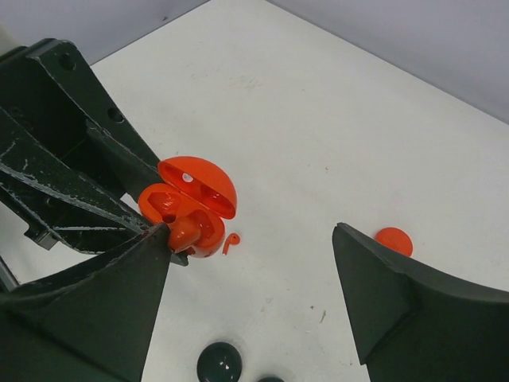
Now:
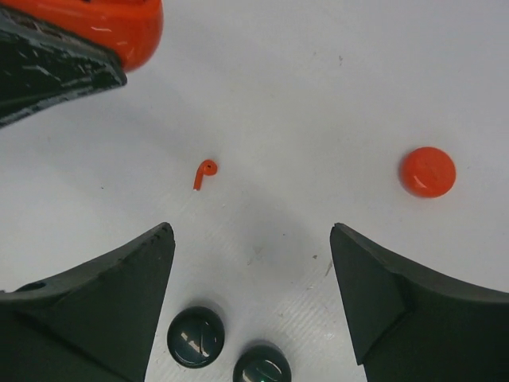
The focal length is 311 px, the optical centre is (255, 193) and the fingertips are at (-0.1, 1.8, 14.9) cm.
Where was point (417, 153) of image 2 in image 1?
[384, 231]
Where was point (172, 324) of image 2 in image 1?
[201, 355]
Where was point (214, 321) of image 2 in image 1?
[234, 354]
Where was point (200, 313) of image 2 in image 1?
[222, 347]
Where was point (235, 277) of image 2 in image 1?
[251, 321]
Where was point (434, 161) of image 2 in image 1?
[396, 237]
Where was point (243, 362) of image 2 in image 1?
out of view
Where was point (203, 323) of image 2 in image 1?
[226, 353]
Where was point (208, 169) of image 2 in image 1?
[234, 239]
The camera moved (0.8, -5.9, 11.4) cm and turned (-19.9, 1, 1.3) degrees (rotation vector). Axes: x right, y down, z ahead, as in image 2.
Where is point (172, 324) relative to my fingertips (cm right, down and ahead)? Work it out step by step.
In image 1: (201, 355)
Lens distortion: small
With the camera's turn undone = (201, 355) rotated by (19.9, -1, -1.3) degrees = (204, 236)
Shift in y = 236 − 324 = -88 px
Pixels from centre = 236 − 193 = 43 px
Depth = (focal length × move down − pixels from centre × move ahead) / shift = (311 × (-5.9) − 43 × 11.4) / (-88) = (-1834.9 − 490.2) / (-88) = -2325.1 / (-88) = 26.4 cm
Right of the camera = (x − centre x) × depth / focal length = (172 − 255) × 26.4 / 311 = -7.0 cm
Down from the camera = (y − centre y) × depth / focal length = (324 − 193) × 26.4 / 311 = 11.1 cm
Offset = (right, down, depth) − fingertips = (-7.0, 11.1, 26.4) − (-0.1, 1.8, 14.9) = (-6.9, 9.3, 11.5) cm
Between the fingers? no
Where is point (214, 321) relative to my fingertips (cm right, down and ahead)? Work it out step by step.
In image 1: (234, 354)
Lens distortion: small
With the camera's turn undone = (234, 354) rotated by (19.9, -1, -1.3) degrees = (233, 234)
Shift in y = 234 − 321 = -87 px
Pixels from centre = 234 − 193 = 41 px
Depth = (focal length × move down − pixels from centre × move ahead) / shift = (311 × (-5.9) − 41 × 11.4) / (-87) = (-1834.9 − 467.4) / (-87) = -2302.3 / (-87) = 26.5 cm
Right of the camera = (x − centre x) × depth / focal length = (214 − 255) × 26.5 / 311 = -3.5 cm
Down from the camera = (y − centre y) × depth / focal length = (321 − 193) × 26.5 / 311 = 10.9 cm
Offset = (right, down, depth) − fingertips = (-3.5, 10.9, 26.5) − (-0.1, 1.8, 14.9) = (-3.4, 9.1, 11.6) cm
Between the fingers? no
